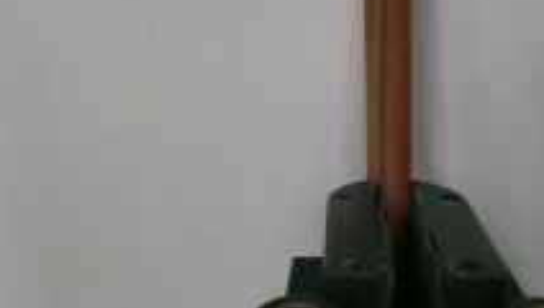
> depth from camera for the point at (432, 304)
7 centimeters.
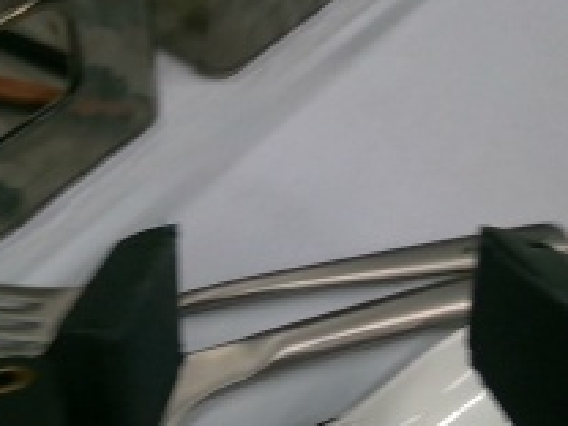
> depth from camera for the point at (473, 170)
21 centimeters.
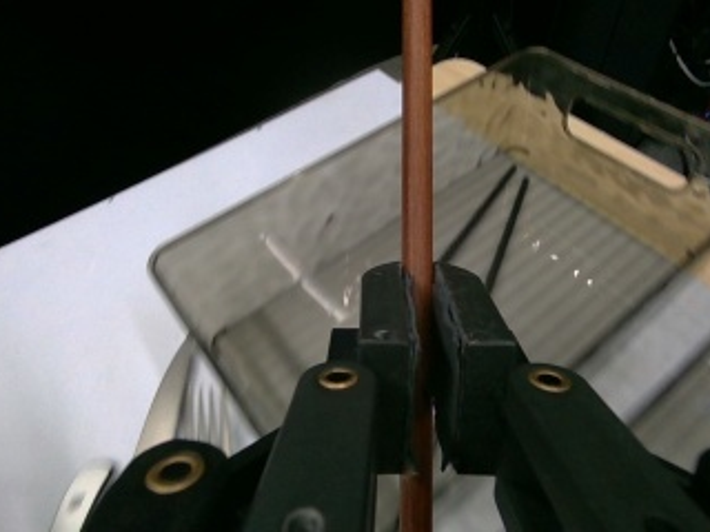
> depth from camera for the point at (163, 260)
22 centimeters.
